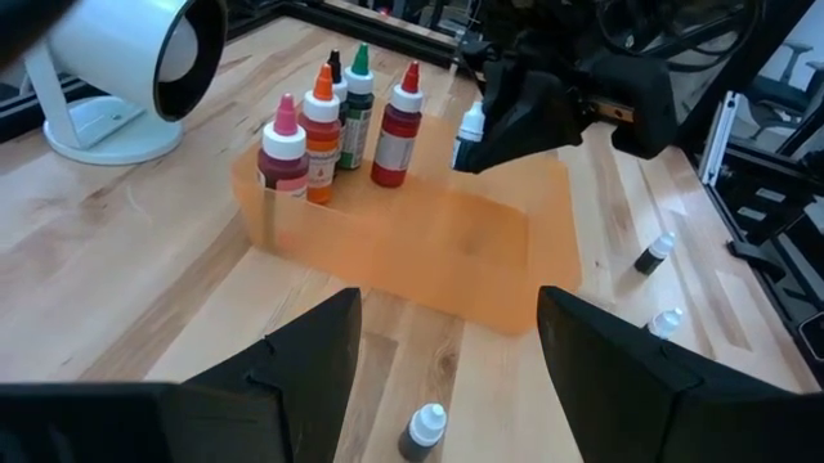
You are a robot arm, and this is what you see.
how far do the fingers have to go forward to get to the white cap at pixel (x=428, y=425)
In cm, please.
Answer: 7.1 cm or so.
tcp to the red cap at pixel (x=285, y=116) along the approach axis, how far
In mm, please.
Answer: That'd be 174 mm.
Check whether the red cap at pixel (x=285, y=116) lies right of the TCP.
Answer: no
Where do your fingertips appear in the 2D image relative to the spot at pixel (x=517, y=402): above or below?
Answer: In the 2D image, the fingertips are above the spot at pixel (x=517, y=402).
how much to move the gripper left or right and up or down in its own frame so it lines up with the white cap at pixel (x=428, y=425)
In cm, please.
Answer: You'd move 0.4 cm left and 10.9 cm down.
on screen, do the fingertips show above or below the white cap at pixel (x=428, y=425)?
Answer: In the frame, the fingertips are above the white cap at pixel (x=428, y=425).
